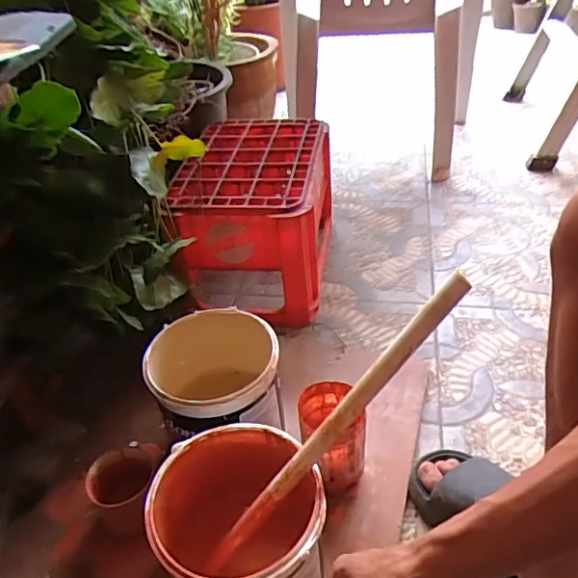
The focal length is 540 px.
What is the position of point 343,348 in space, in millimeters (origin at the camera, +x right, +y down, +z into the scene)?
(98, 106, 973)

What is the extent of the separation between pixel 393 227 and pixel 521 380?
488mm

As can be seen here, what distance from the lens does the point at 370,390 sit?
1.716 ft

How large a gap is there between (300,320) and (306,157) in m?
0.306

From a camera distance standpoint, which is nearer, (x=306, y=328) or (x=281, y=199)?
(x=281, y=199)

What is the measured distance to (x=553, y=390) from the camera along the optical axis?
513 mm

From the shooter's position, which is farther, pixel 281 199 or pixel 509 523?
pixel 281 199

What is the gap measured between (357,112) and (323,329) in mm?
757

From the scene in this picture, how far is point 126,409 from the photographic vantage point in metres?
0.880

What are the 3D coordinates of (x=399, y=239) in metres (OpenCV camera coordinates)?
(0.250, -0.112, 1.226)

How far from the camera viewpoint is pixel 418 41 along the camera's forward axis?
1294mm

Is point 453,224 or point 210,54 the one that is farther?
point 210,54

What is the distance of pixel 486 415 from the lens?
0.849m

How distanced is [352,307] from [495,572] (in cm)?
68.3

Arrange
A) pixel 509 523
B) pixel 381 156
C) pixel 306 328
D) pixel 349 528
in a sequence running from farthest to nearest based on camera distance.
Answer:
1. pixel 381 156
2. pixel 306 328
3. pixel 349 528
4. pixel 509 523

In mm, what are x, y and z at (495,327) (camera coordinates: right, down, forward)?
(380, 70, 994)

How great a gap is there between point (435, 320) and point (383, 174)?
1048 millimetres

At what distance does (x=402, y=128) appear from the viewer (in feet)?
5.192

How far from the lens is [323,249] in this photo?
120.3cm

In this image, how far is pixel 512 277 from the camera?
3.616 ft

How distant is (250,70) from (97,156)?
86.2cm

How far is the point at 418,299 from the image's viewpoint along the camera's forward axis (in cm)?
106.3

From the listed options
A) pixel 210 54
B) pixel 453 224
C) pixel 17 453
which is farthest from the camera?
pixel 210 54
